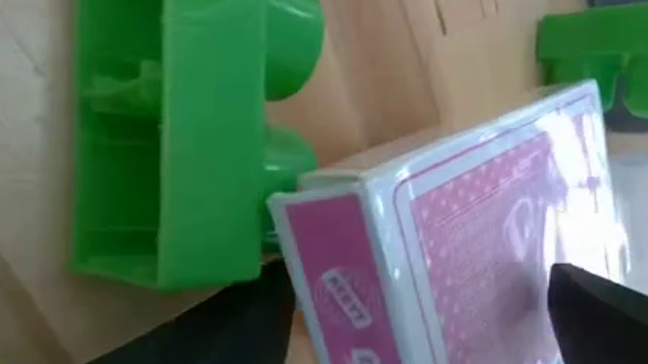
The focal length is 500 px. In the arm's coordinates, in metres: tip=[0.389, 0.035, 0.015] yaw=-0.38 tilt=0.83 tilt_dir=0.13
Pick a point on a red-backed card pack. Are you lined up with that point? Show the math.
Red-backed card pack: pixel (482, 264)
Spot straight below the gripper: (424, 280)
Offset right in the image ≈ -0.003 m
Offset up in the image ≈ 0.005 m
Image right, in the arm's axes = (cos(yaw), sin(yaw)) = (cos(-0.38), sin(-0.38)) = (0.929, -0.371)
Image up, in the arm's axes = (-sin(yaw), cos(yaw)) = (0.371, 0.929)
Move = offset right × image right + offset up × image up = -0.003 × (0.929, -0.371) + 0.005 × (0.371, 0.929) = (-0.001, 0.006) m
New position = tip + move = (0.389, 0.035) + (-0.001, 0.006) = (0.388, 0.041) m
Length of the move = √((-0.001)² + 0.006²) = 0.006 m
Lined up (within 0.02 m)? 0.006 < 0.02, so yes
